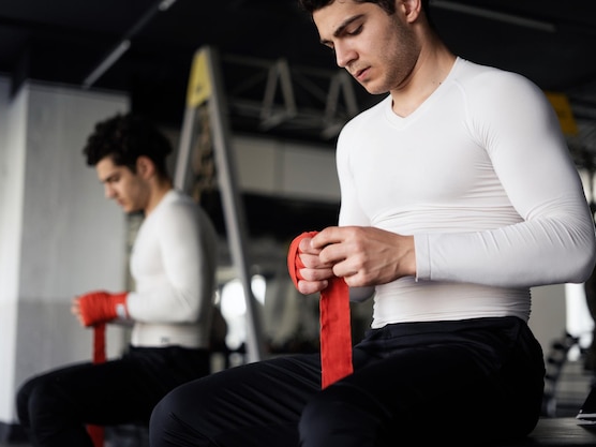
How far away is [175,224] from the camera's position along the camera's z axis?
252cm

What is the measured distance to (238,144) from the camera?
29.2ft

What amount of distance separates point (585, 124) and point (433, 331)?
881cm

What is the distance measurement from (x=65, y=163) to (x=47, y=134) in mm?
265

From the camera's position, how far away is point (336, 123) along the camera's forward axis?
7.65 m

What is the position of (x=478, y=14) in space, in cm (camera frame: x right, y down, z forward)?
(130, -151, 618)

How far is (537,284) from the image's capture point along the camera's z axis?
1.17 metres

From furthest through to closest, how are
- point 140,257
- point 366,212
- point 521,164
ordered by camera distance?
point 140,257
point 366,212
point 521,164

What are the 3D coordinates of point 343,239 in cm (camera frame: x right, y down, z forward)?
(6, 2, 118)

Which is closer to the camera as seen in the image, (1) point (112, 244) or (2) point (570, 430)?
(2) point (570, 430)

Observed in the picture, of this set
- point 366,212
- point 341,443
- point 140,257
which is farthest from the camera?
point 140,257

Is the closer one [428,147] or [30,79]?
[428,147]

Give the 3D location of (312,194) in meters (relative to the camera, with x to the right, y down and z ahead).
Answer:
(0.16, -0.32, 9.41)

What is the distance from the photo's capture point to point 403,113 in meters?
1.45

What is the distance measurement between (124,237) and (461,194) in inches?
231

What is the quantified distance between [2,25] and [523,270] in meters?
5.82

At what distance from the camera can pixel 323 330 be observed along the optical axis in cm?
126

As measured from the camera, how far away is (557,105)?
258 inches

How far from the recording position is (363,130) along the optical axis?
1497 millimetres

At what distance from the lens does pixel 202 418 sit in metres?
1.30

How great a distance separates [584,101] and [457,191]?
7.71 metres

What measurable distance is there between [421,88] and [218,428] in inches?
25.4

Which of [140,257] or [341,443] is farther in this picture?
[140,257]
